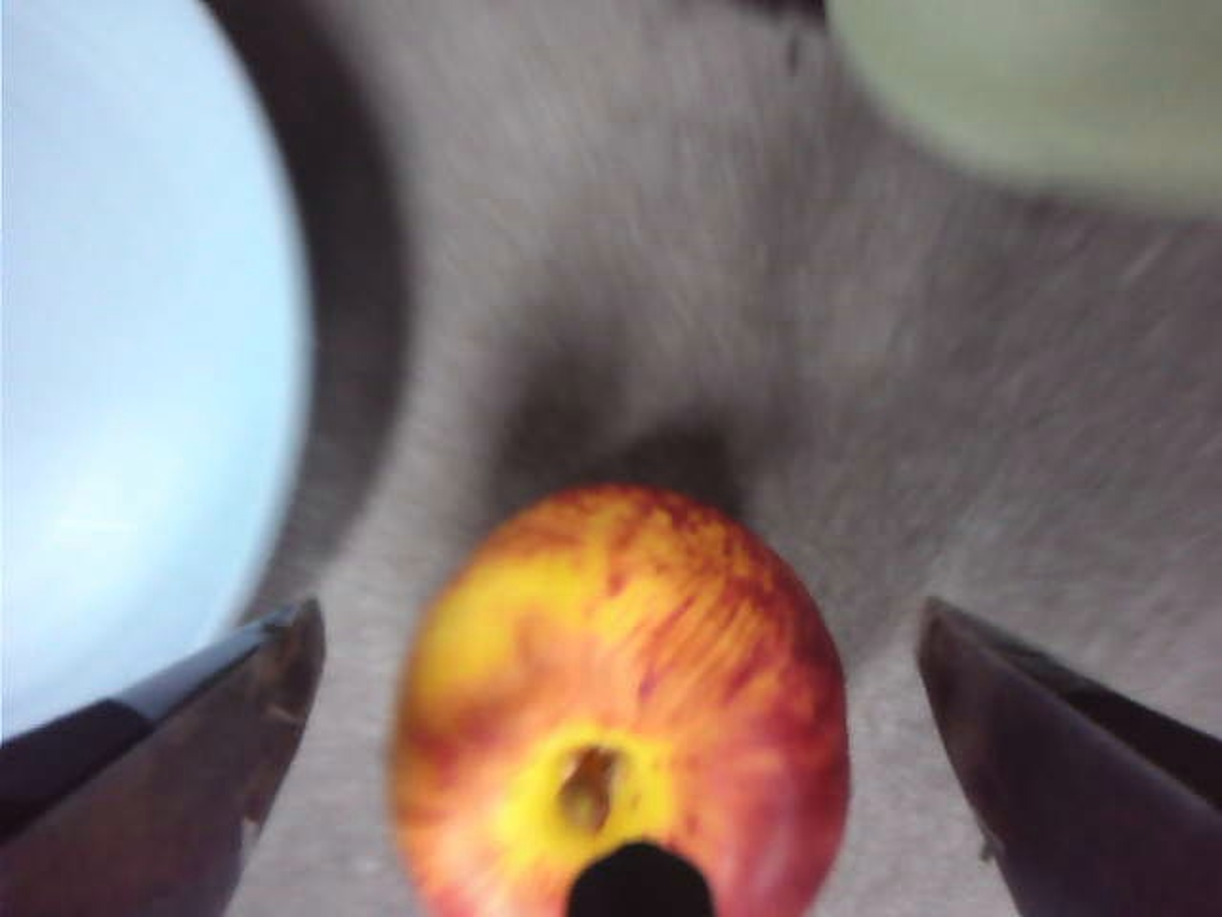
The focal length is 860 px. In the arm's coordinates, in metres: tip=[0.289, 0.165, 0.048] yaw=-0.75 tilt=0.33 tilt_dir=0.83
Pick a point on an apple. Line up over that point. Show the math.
Apple: at (621, 698)
Going straight down, the gripper lands at: (625, 622)
Error right in the image ≈ 0.001 m
Error up in the image ≈ -0.004 m
Image right, in the arm's axes = (cos(yaw), sin(yaw)) = (cos(-0.75), sin(-0.75)) = (0.732, -0.682)
Image up, in the arm's axes = (-sin(yaw), cos(yaw)) = (0.682, 0.732)
Move = error right × image right + error up × image up = 0.001 × (0.732, -0.682) + (-0.004) × (0.682, 0.732) = (-0.002, -0.004) m
Goal = tip + move = (0.289, 0.165) + (-0.002, -0.004) = (0.287, 0.161) m
Distance to move = √((-0.002)² + (-0.004)²) = 0.004 m
Lined up before the move (within 0.02 m)? 0.004 < 0.02, so yes
